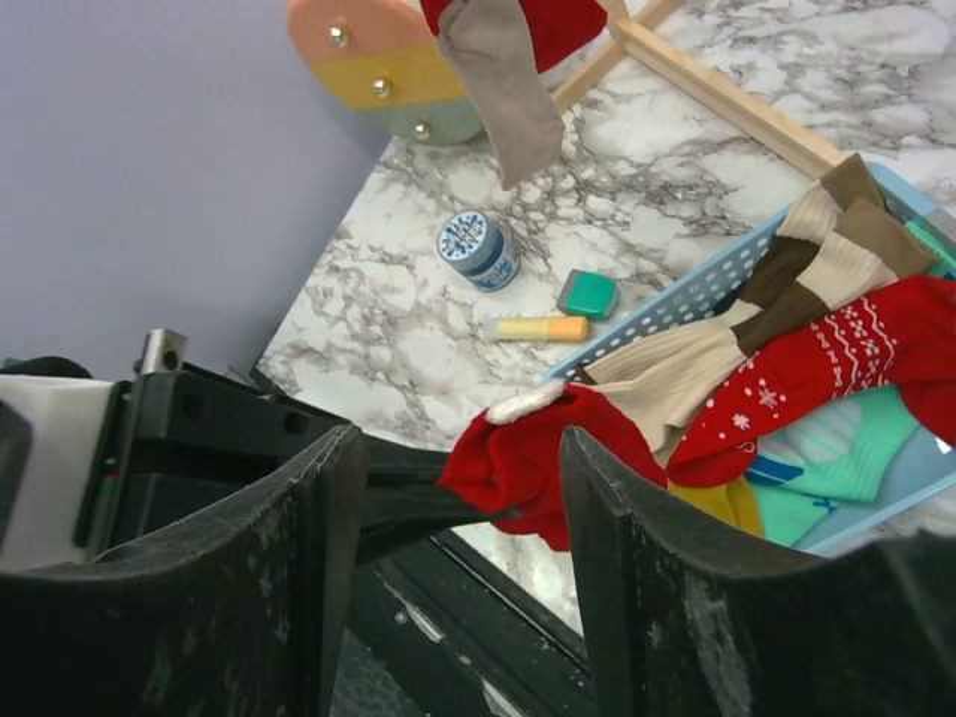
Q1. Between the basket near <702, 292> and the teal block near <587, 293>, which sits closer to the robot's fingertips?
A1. basket

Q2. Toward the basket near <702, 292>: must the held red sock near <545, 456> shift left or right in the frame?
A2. right

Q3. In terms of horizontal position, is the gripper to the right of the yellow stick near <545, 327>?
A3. No

